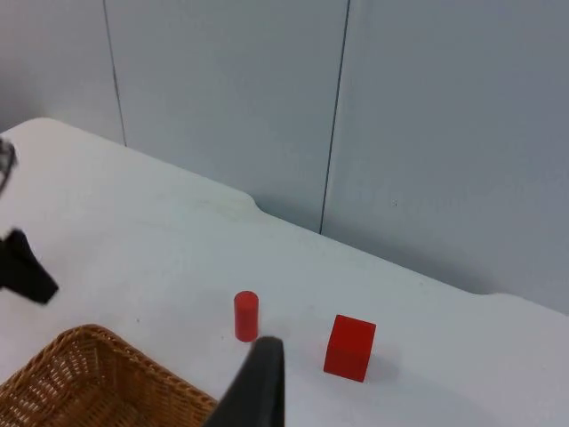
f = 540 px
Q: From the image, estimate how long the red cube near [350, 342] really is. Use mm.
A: That's around 67 mm.
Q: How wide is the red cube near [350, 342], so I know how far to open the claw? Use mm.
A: 47 mm or so.
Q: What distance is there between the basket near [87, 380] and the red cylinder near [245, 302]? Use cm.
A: The distance is about 19.1 cm.
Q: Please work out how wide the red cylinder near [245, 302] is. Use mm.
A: 26 mm or so.
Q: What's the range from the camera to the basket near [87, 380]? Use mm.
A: It's about 593 mm away.
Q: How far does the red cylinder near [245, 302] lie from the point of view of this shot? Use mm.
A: About 638 mm.
